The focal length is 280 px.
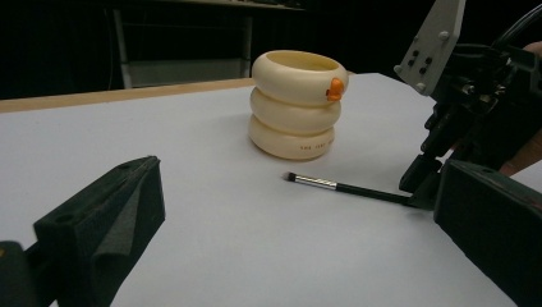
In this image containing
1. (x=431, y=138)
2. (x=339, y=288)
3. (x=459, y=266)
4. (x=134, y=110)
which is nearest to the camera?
(x=339, y=288)

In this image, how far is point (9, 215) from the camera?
203mm

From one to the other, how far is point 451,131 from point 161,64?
1.71m

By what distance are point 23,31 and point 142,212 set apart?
1.61m

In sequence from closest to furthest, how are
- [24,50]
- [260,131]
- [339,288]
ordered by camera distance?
[339,288] < [260,131] < [24,50]

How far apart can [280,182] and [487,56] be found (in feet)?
0.61

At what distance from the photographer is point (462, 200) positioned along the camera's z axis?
0.08m

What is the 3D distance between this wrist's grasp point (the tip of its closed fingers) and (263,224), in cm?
12.4

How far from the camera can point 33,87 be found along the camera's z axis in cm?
129.9

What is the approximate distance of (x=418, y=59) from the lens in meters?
0.21

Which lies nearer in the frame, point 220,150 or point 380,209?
point 380,209

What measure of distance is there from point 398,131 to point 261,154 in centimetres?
22.5

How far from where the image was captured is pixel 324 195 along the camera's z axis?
0.27 meters

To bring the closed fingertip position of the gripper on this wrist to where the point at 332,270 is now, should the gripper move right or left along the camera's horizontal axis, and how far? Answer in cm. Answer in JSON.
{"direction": "right", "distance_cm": 3.4}

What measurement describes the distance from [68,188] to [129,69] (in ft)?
5.13

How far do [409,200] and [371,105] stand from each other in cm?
27.4

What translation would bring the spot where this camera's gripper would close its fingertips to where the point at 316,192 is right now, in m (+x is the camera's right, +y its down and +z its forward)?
(0.034, 0.030, 0.155)

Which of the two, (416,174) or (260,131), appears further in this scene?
(260,131)

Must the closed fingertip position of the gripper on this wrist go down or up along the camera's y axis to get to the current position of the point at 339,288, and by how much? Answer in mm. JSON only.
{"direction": "down", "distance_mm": 83}

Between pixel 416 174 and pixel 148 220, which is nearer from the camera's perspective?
pixel 148 220

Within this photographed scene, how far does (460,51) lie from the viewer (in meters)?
0.19

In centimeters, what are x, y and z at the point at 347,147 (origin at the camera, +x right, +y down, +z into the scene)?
(9.6, -0.8, 35.1)

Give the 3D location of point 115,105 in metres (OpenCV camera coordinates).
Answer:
(-0.216, -0.067, 0.383)

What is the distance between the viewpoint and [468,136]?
0.681 ft

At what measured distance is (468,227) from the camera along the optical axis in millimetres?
78

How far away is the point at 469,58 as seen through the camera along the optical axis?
185 millimetres

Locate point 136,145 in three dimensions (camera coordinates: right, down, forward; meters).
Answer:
(-0.148, -0.010, 0.302)
